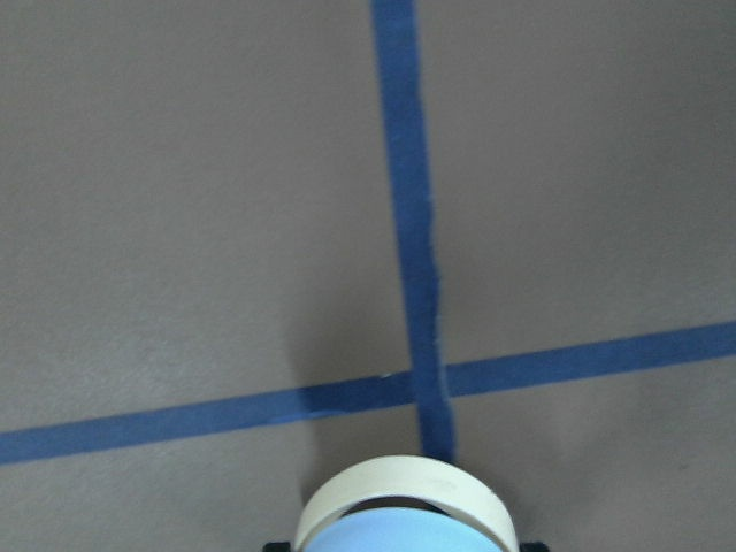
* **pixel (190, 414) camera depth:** 16.6 centimeters
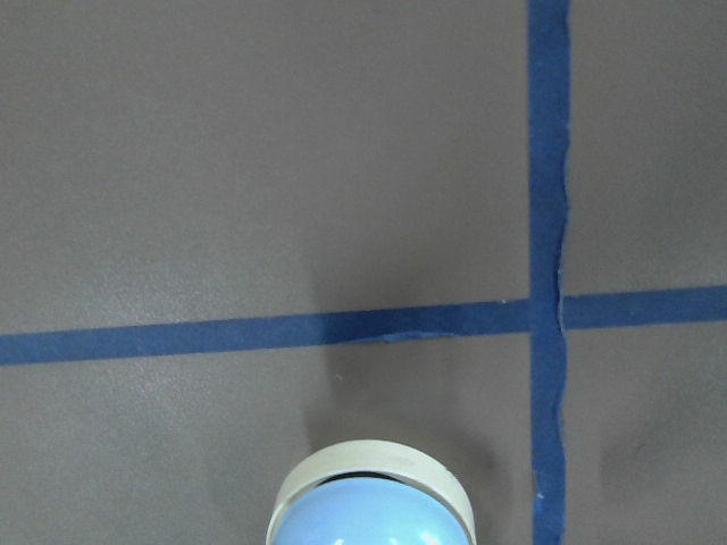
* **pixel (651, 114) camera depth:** 14.1 centimeters
